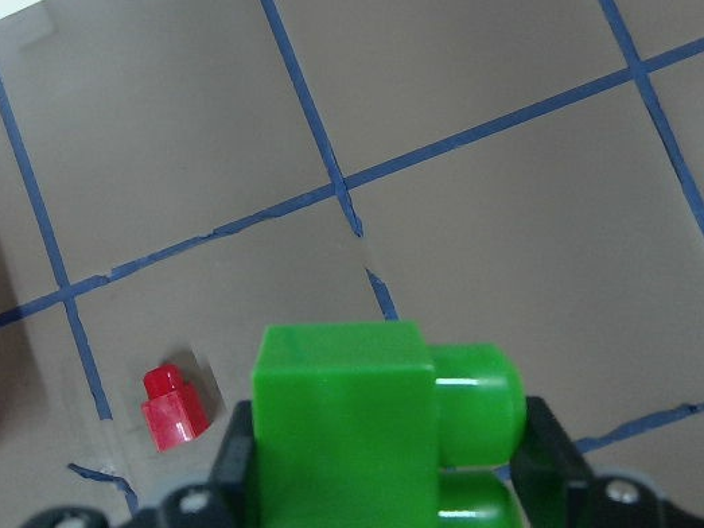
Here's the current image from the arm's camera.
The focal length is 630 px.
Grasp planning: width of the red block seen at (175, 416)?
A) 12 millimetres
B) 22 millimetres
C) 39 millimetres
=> C
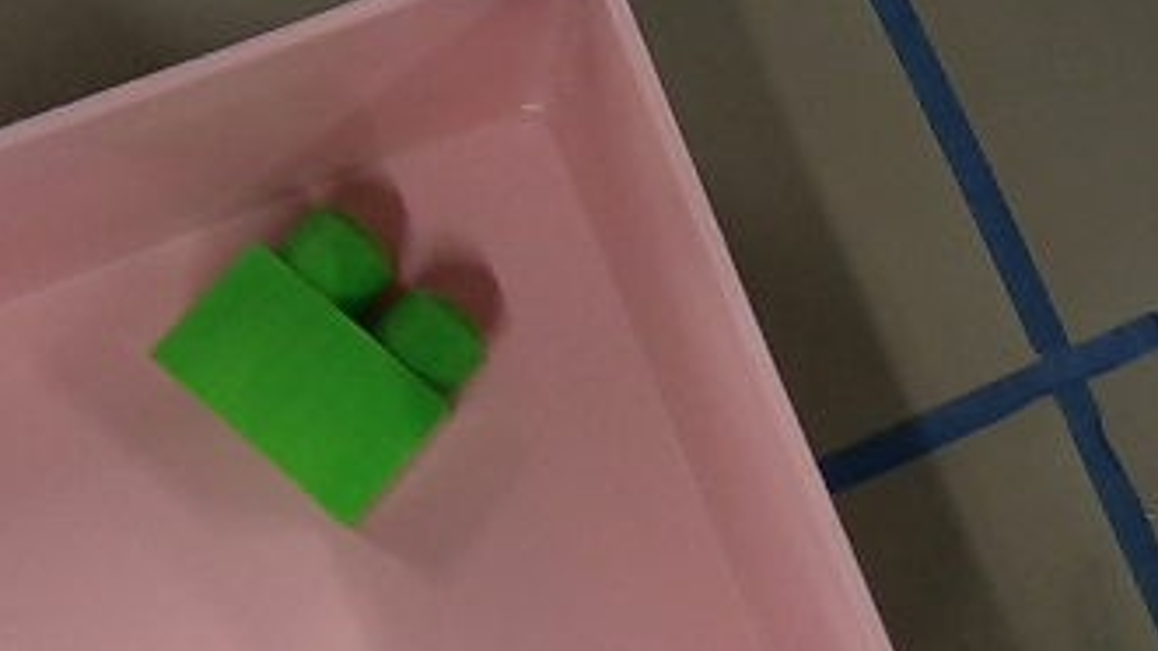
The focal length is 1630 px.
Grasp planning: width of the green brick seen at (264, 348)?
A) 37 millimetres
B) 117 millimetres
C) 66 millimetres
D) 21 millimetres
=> A
